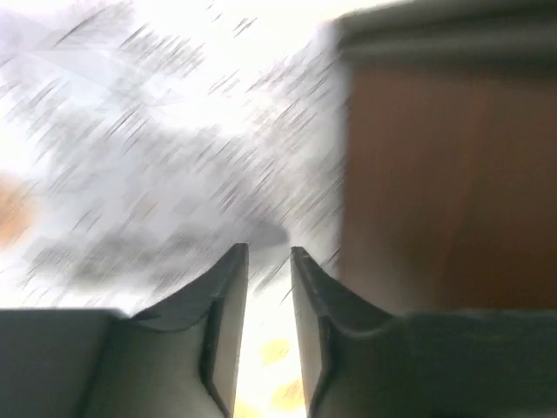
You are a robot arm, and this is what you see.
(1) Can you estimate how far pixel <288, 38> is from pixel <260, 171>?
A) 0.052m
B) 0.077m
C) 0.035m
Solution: A) 0.052m
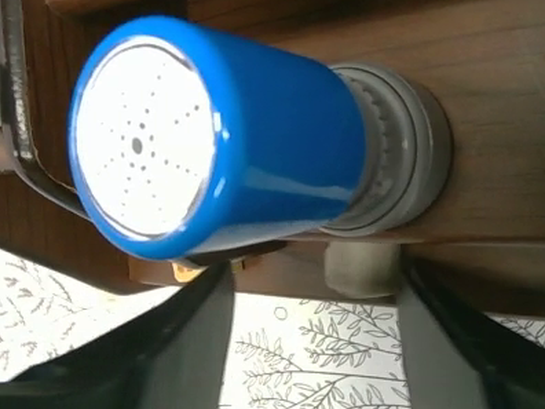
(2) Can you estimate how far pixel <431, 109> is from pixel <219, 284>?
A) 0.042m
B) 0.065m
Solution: B) 0.065m
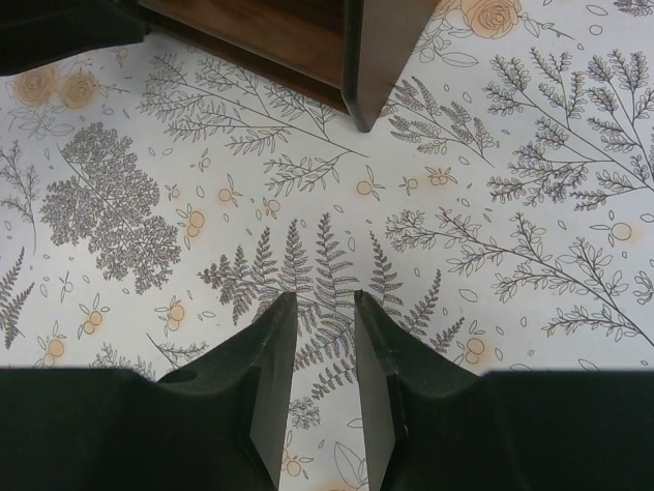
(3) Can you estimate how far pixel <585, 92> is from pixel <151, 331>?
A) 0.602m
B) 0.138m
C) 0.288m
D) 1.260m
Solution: C) 0.288m
